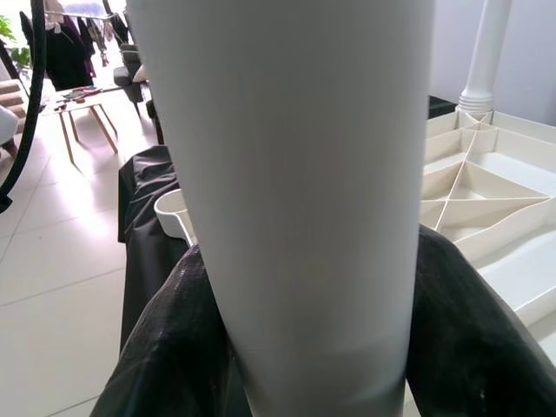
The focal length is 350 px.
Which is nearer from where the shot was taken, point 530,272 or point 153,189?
point 530,272

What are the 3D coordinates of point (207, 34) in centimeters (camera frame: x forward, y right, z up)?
(5.0, -1.0, 2.4)

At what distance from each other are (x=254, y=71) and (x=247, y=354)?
4.9cm

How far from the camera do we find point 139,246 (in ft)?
1.189

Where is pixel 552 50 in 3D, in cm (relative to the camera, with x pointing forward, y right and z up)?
(51.1, 40.4, 22.0)

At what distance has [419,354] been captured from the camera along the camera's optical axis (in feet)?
0.198

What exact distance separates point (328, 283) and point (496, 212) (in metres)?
0.366

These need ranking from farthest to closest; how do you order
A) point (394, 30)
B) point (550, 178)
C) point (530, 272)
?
point (550, 178) > point (530, 272) > point (394, 30)

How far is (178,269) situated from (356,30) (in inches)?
2.07

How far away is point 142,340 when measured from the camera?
57mm

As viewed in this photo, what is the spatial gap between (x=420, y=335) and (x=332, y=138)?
37 mm

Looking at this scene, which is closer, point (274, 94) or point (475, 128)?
point (274, 94)

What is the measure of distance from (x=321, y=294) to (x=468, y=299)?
0.082 feet

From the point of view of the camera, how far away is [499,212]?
0.350m

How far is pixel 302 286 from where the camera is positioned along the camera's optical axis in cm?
5.3

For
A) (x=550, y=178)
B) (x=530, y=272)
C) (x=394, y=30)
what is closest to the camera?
(x=394, y=30)

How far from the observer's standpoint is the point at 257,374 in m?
0.064

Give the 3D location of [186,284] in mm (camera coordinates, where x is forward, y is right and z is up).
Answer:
(64, -17, -15)

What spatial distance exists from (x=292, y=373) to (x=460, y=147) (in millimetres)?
538

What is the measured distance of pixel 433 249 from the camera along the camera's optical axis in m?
0.066

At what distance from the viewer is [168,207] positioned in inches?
15.51

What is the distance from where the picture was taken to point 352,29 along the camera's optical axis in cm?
4.9
